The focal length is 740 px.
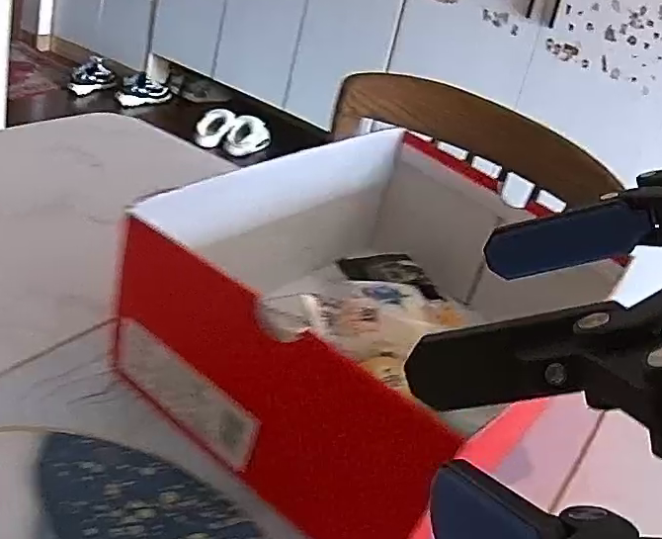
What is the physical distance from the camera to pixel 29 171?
1.964ft

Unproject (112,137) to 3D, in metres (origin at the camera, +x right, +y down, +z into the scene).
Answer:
(-0.208, -0.128, 0.690)

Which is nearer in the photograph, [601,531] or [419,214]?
[601,531]

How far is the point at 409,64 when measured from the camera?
2196 mm

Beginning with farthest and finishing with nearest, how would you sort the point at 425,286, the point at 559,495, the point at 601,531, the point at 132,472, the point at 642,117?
the point at 642,117 → the point at 425,286 → the point at 559,495 → the point at 132,472 → the point at 601,531

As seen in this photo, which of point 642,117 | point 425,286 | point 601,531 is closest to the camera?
point 601,531

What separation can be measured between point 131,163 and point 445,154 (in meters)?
0.285

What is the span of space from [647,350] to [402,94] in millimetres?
923

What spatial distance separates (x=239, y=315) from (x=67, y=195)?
1.013 ft

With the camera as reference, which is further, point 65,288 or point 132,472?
point 65,288

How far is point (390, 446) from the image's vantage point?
0.303 meters

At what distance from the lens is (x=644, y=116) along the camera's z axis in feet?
6.114

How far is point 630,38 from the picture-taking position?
1.812 meters

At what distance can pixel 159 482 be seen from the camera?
1.194 feet

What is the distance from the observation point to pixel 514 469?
0.449 m

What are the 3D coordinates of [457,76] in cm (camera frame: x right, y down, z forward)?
(38.5, -56.0, 212.6)

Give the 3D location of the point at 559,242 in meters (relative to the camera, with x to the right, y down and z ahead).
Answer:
(0.078, -0.009, 0.245)

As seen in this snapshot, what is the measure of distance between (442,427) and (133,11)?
278.0cm

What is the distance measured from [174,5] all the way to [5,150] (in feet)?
7.188

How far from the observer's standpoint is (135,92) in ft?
8.862

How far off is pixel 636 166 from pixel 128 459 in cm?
186.0

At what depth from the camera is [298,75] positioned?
2432 millimetres
